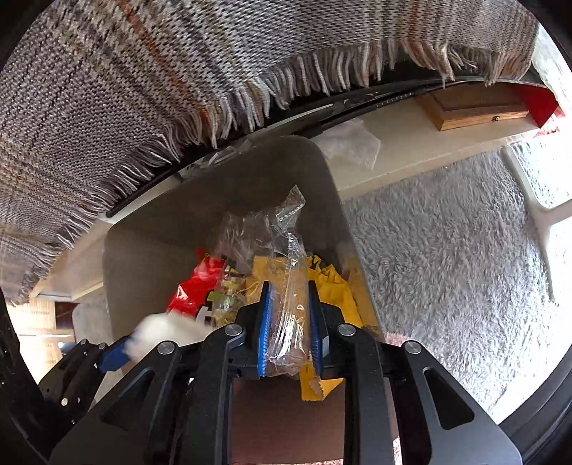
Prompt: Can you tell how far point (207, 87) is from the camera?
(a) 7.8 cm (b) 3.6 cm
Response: a

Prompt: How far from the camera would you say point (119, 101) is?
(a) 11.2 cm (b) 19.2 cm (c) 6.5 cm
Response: c

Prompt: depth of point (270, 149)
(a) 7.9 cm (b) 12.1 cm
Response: b

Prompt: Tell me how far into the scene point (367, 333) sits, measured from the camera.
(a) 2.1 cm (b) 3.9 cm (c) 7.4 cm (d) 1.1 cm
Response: c

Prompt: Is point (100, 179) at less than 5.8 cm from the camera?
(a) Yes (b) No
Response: b

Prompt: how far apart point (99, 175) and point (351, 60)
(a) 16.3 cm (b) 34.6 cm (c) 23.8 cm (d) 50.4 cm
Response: a

